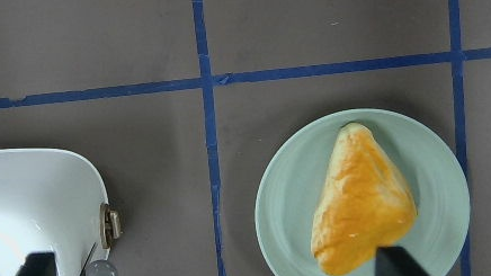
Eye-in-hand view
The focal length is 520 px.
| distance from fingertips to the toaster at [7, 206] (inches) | 9.4 |
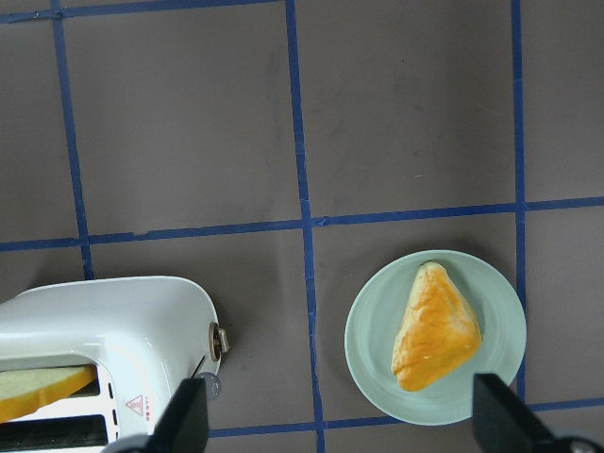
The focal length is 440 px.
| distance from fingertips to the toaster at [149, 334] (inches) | 9.1 |
